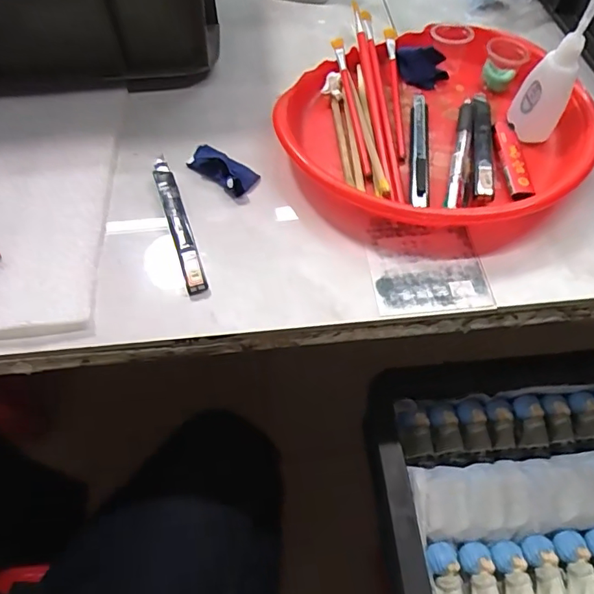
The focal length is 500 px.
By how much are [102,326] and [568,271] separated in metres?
0.329

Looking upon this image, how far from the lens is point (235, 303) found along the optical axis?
0.348m

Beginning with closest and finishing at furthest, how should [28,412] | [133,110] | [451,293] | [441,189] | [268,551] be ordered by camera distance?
[451,293] < [441,189] < [133,110] < [268,551] < [28,412]

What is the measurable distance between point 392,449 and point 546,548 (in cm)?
15.3

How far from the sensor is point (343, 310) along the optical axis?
342 millimetres

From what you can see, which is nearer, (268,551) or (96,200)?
(96,200)

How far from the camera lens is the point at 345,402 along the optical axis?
3.087 feet

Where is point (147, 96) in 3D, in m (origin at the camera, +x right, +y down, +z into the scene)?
(-0.144, -0.193, 0.482)

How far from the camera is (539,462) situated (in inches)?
18.30

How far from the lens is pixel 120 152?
1.410ft

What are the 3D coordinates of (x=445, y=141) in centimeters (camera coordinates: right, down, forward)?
(12.4, -13.0, 41.7)

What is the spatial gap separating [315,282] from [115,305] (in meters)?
0.142

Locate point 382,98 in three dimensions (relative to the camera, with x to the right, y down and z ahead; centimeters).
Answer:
(7.8, -18.1, 45.4)

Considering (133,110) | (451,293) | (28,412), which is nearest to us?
(451,293)

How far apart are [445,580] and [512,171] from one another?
0.338m

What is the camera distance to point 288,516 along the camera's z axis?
0.992m

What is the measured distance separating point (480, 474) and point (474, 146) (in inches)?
11.44

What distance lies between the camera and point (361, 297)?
34.8cm

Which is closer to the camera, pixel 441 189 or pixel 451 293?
pixel 451 293

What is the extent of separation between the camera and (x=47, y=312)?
335 mm

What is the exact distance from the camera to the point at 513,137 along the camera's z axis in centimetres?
41.4

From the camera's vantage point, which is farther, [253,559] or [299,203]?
[253,559]

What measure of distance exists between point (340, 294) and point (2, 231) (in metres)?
0.262
